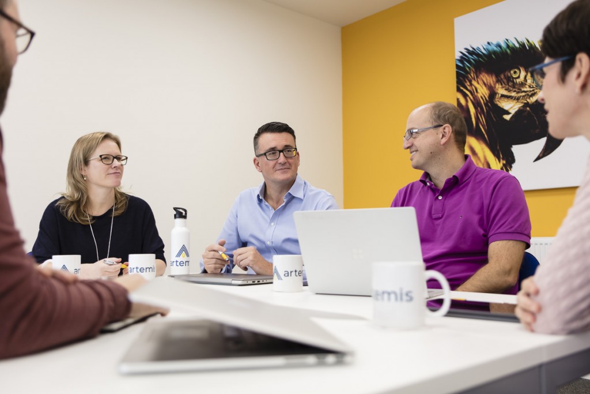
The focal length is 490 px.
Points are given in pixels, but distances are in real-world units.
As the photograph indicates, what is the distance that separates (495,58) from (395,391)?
10.8 feet

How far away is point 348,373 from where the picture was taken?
57cm

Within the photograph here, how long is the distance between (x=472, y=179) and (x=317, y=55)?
9.33 ft

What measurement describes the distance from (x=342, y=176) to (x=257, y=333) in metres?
3.96

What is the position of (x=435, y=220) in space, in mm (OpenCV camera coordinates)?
(570, 96, 1994)

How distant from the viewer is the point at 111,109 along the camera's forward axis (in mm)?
3262

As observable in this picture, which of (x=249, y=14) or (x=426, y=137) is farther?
(x=249, y=14)

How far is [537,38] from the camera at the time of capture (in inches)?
123

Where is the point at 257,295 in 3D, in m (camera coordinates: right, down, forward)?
(-0.10, 0.27, 1.35)

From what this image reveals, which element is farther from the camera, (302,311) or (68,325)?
(302,311)

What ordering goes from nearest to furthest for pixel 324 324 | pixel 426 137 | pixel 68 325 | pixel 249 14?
pixel 68 325 < pixel 324 324 < pixel 426 137 < pixel 249 14

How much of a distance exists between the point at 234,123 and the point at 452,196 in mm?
2283

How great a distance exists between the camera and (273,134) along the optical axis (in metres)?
2.49

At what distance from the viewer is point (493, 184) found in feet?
6.14

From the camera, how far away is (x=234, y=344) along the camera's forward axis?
635 millimetres

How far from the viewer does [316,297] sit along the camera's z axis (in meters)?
1.30

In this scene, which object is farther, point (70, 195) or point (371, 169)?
point (371, 169)

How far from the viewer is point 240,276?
67.6 inches

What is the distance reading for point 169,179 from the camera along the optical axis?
349 cm

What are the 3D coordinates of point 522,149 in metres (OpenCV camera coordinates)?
(1.47, -0.31, 3.17)

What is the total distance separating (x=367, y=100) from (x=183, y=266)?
9.48 feet

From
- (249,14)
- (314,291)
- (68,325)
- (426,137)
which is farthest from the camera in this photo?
(249,14)

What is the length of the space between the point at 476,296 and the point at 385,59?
129 inches
